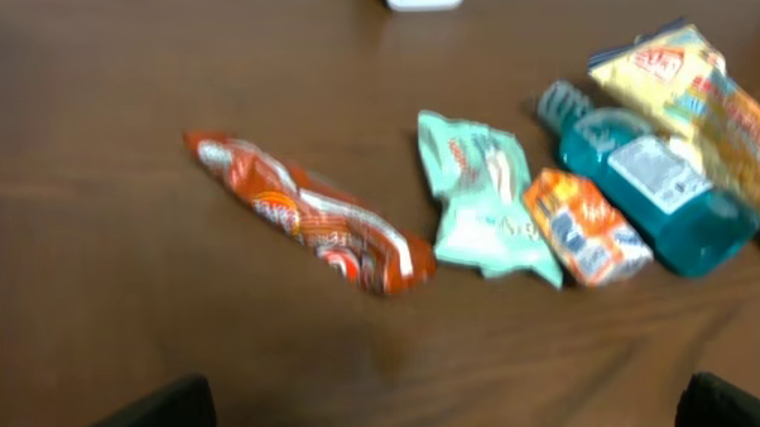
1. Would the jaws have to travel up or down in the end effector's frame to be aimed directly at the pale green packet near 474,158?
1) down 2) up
1)
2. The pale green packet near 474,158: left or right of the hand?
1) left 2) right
2)
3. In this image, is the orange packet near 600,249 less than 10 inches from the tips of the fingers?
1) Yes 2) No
1)
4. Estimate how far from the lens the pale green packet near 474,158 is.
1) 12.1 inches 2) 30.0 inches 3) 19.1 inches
1)
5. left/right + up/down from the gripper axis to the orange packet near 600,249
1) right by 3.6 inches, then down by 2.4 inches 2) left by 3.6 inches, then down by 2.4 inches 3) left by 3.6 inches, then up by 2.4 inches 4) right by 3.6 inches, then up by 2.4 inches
1)
